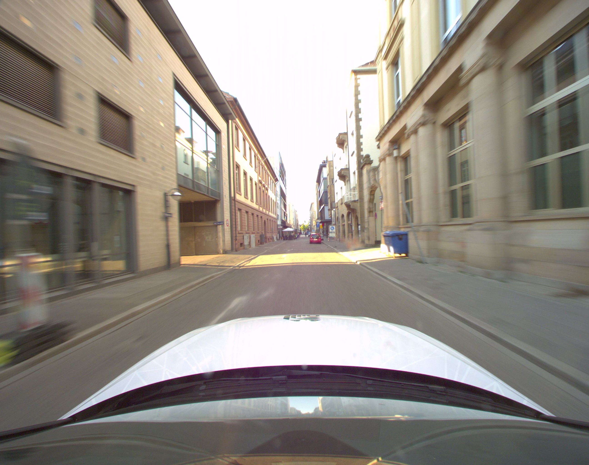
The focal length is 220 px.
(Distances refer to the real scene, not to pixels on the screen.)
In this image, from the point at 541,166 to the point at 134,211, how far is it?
12.6 metres

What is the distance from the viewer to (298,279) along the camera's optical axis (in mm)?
7229

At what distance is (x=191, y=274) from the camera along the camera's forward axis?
9.00 metres

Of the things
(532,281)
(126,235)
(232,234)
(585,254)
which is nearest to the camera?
(585,254)

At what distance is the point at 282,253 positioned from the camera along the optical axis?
17271mm

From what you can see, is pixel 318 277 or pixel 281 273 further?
pixel 281 273

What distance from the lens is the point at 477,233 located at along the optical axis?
622 cm

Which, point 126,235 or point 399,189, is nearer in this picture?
point 126,235

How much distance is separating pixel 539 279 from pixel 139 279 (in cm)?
1176

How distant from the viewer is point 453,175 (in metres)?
8.69

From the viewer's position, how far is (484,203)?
6.15 metres

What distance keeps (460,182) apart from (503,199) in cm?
223

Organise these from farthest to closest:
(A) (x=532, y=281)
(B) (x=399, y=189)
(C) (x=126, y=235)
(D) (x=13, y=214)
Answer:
(B) (x=399, y=189) → (C) (x=126, y=235) → (A) (x=532, y=281) → (D) (x=13, y=214)

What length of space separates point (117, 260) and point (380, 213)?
18519mm

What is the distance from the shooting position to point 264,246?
28753mm

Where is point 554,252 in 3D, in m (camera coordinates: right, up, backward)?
(5.44, -0.44, -4.68)

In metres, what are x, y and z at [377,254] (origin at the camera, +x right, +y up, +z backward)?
(4.71, -1.38, -13.17)

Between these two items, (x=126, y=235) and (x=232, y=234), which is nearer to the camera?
(x=126, y=235)

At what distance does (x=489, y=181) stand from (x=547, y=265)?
241 cm

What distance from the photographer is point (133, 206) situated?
27.1 ft

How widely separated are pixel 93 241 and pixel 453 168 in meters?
12.9

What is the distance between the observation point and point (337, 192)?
3344 centimetres

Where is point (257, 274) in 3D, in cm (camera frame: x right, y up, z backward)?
(-163, -171, -873)
